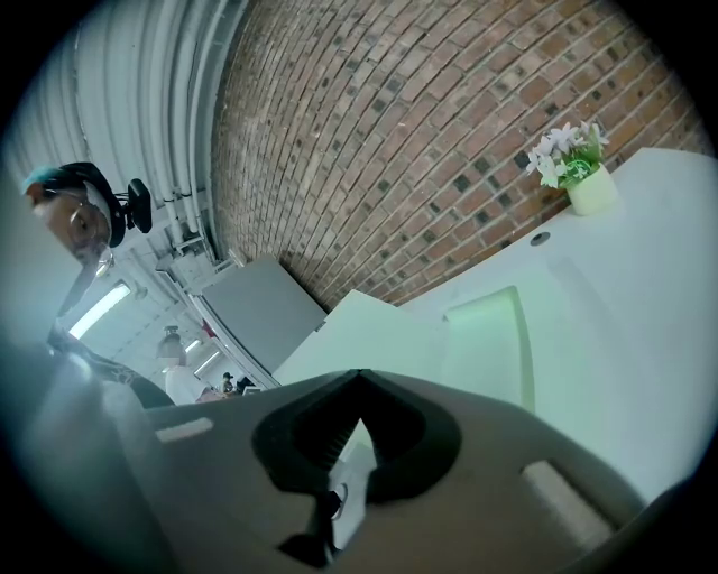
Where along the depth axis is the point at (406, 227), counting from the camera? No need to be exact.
~23 inches
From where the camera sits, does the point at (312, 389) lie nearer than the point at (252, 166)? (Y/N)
Y
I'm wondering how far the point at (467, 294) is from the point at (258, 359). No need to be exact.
~37 inches
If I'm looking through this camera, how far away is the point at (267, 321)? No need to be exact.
~34 inches
